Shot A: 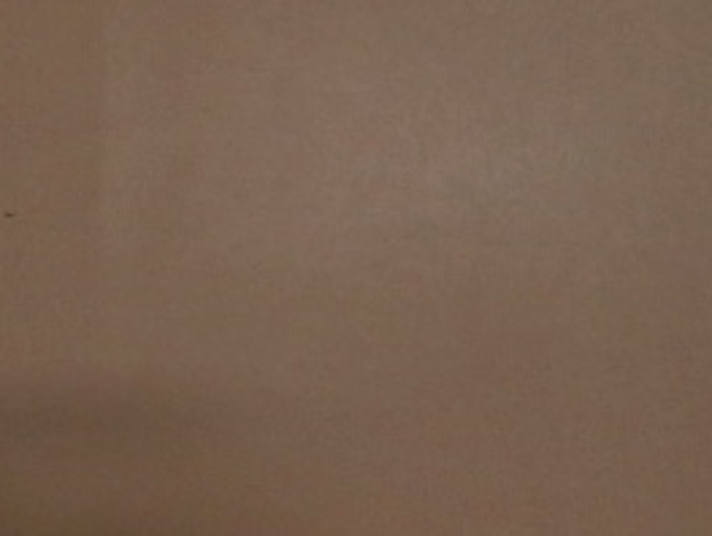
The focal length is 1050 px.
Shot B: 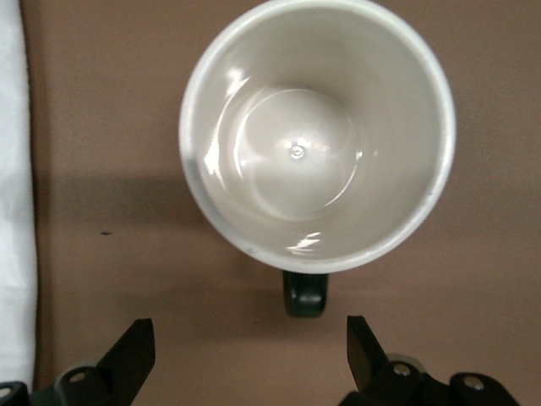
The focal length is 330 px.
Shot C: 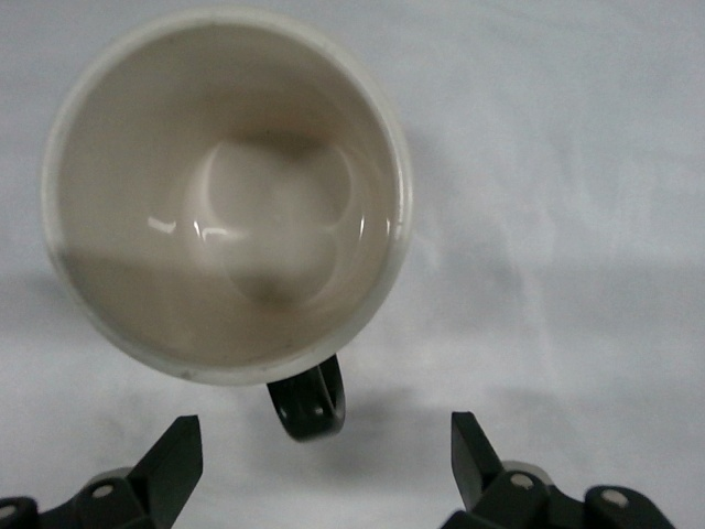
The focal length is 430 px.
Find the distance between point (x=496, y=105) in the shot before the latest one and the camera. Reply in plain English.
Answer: Looking through the camera, point (x=496, y=105) in the shot before the latest one is about 19.5 cm away.
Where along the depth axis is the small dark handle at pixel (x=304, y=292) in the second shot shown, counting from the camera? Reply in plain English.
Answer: The estimated depth of the small dark handle at pixel (x=304, y=292) in the second shot shown from the camera is 14.8 cm.
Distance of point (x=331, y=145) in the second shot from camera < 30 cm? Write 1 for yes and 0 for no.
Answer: 1
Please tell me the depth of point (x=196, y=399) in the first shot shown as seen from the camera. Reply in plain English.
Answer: The photo places point (x=196, y=399) in the first shot shown at a depth of 63.4 cm.
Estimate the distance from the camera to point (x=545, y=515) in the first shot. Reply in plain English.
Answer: Point (x=545, y=515) in the first shot lies at roughly 65.2 cm from the camera.
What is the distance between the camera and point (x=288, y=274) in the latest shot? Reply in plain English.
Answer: The distance between the lens and point (x=288, y=274) in the latest shot is 18.2 cm.
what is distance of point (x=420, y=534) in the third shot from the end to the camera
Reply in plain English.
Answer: The distance from the camera to point (x=420, y=534) in the third shot from the end is 64.6 cm.
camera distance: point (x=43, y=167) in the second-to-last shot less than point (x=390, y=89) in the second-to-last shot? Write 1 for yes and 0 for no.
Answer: 0
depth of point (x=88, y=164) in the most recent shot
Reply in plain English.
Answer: The depth of point (x=88, y=164) in the most recent shot is 11.9 cm.
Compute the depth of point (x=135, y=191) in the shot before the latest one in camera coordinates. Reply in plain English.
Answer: The depth of point (x=135, y=191) in the shot before the latest one is 20.1 cm.
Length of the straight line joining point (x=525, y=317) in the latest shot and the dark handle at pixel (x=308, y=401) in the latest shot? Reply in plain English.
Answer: The real-world distance between point (x=525, y=317) in the latest shot and the dark handle at pixel (x=308, y=401) in the latest shot is approximately 11.1 cm.
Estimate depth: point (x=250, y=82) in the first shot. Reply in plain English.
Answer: Point (x=250, y=82) in the first shot appears at a camera distance of 63.4 cm.
